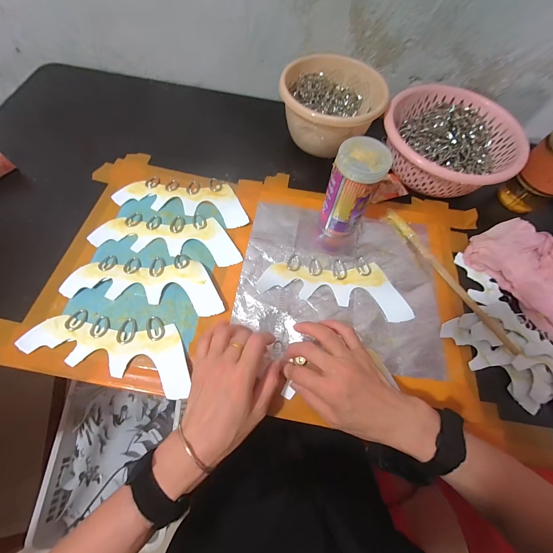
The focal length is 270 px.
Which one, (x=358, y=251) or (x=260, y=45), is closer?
(x=358, y=251)

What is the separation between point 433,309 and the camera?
0.39m

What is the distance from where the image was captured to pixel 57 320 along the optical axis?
13.60 inches

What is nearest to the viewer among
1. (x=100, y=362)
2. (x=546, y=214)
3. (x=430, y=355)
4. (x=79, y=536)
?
(x=79, y=536)

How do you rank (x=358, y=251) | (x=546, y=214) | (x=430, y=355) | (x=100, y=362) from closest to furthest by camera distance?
(x=100, y=362), (x=430, y=355), (x=358, y=251), (x=546, y=214)

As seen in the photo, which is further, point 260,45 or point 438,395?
point 260,45

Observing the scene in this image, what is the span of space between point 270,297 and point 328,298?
0.08 m

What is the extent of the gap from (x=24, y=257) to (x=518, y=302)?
0.85 metres

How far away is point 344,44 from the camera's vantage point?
46.7 centimetres

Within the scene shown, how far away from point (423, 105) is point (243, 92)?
38.9cm

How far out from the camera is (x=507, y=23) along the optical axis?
412 mm

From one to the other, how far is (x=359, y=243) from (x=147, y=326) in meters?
0.33

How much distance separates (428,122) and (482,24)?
0.459 ft

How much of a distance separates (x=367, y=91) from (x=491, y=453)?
1.817 ft

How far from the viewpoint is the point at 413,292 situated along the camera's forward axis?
39.9cm

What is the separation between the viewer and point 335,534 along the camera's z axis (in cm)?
23.6

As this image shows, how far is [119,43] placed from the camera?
21.38 inches

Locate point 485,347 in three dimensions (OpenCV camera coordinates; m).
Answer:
(0.279, 0.094, 0.360)

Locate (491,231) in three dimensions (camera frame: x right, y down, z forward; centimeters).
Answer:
(33.9, -7.1, 42.5)

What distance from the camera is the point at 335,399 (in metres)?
0.27

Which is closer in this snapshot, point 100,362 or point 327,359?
point 327,359

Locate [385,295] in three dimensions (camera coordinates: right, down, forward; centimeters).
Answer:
(15.7, 2.7, 39.0)

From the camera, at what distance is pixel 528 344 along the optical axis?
34.8 cm
